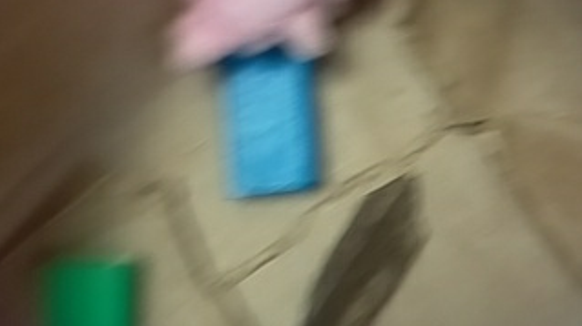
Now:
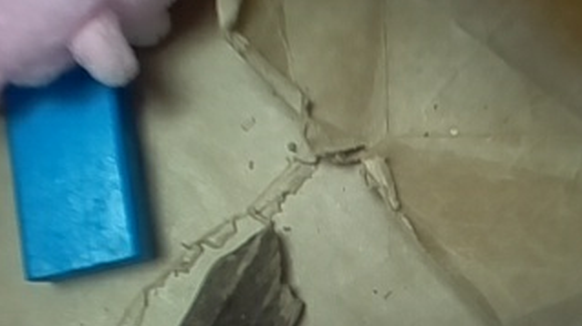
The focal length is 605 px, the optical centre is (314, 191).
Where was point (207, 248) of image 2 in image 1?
[359, 184]
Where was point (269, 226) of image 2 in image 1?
[407, 172]
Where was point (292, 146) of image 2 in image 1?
[430, 114]
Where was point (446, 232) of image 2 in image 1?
[542, 193]
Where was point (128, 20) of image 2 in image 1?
[328, 9]
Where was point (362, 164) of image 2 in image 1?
[482, 134]
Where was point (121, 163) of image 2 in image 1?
[304, 114]
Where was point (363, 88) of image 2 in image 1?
[492, 74]
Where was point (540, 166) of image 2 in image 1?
out of view
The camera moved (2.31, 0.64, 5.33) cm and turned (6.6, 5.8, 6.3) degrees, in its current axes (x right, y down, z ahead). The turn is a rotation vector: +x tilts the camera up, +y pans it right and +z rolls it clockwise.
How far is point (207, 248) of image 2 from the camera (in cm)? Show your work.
Match in image 1: (359, 184)
Lens distortion: small
Without the rotation = (359, 184) rotated by (-6.6, -5.8, -6.3) degrees = (301, 252)
Shift in x = 301 - 207 = 94 px
Pixels from centre = 301 - 314 = -13 px
Depth = (focal length * move right - pixels from centre * move ahead) / shift = (605 * 2.31 - (-13) * 5.33) / 94 = (1397.55 - (-69.29)) / 94 = 1466.84 / 94 = 15.6 cm
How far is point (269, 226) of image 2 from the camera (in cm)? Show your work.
Match in image 1: (407, 172)
Lens distortion: small
Without the rotation = (407, 172) rotated by (-6.6, -5.8, -6.3) degrees = (346, 235)
Shift in x = 346 - 269 = 77 px
Pixels from centre = 346 - 314 = 32 px
Depth = (focal length * move right - pixels from centre * move ahead) / shift = (605 * 2.31 - 32 * 5.33) / 77 = (1397.55 - 170.56) / 77 = 1226.99 / 77 = 15.9 cm
